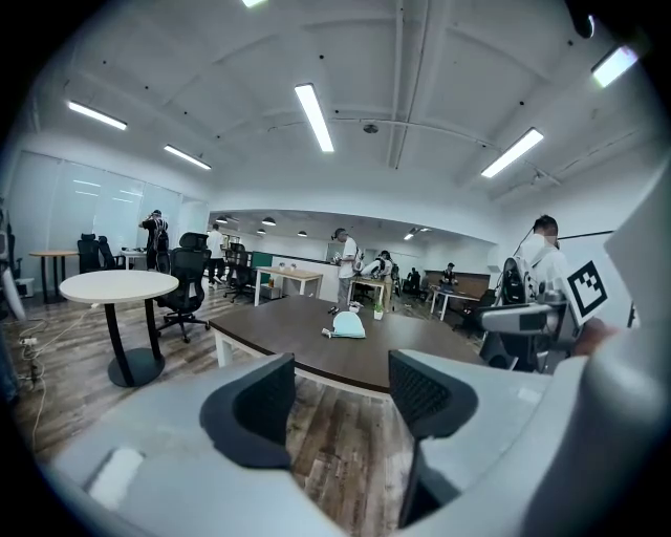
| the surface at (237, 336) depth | 0.50 meters. |
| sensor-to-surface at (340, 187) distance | 3.22 meters. |
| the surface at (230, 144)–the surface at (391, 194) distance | 4.07 meters. |
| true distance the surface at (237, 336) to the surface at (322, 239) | 4.68 meters. |
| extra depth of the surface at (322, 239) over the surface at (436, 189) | 2.12 meters. |
